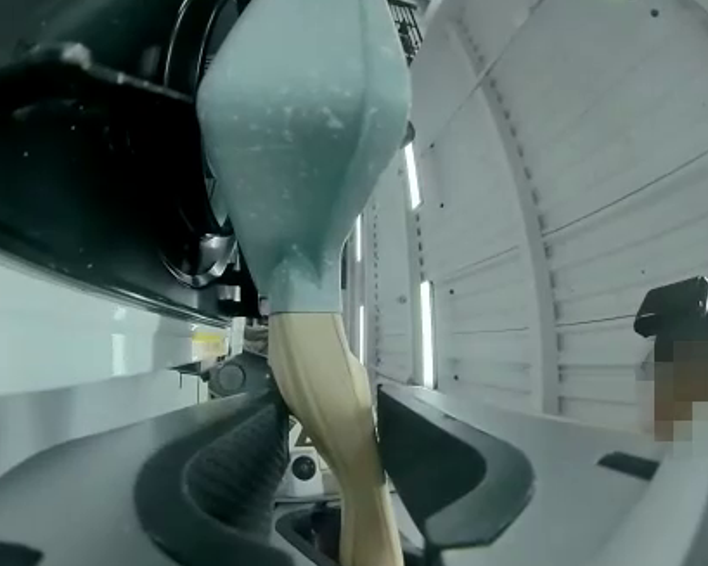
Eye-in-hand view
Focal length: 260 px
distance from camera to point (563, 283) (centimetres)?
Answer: 177.6 cm.
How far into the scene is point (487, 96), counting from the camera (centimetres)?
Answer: 223.4 cm.
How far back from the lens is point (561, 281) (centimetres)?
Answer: 179.2 cm.
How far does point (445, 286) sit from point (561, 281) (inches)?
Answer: 65.8 in.
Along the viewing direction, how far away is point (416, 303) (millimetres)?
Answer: 3928 mm.
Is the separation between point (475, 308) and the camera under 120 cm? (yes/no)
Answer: No.
